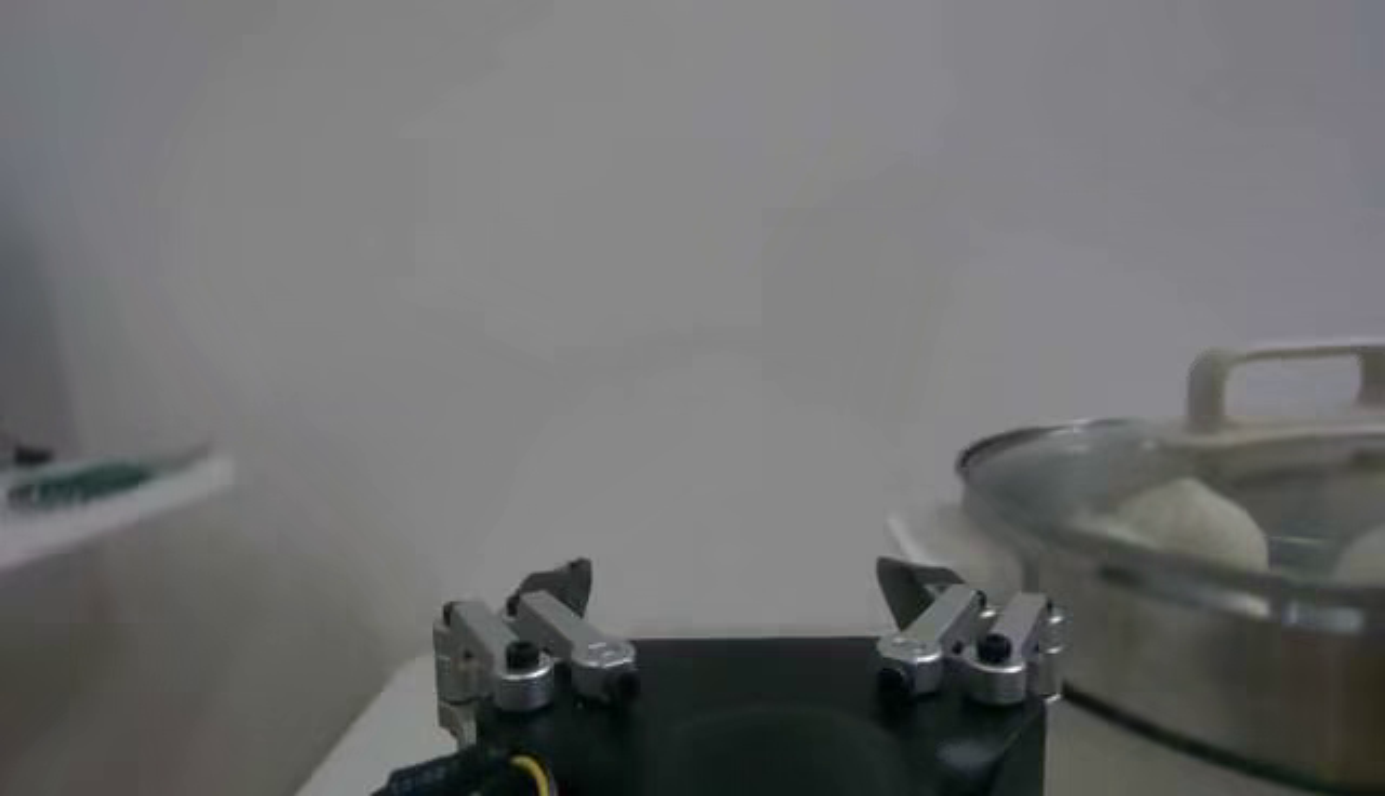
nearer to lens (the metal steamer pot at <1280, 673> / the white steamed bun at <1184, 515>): The metal steamer pot.
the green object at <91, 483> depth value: 43.9 cm.
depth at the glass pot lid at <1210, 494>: 39.5 cm.
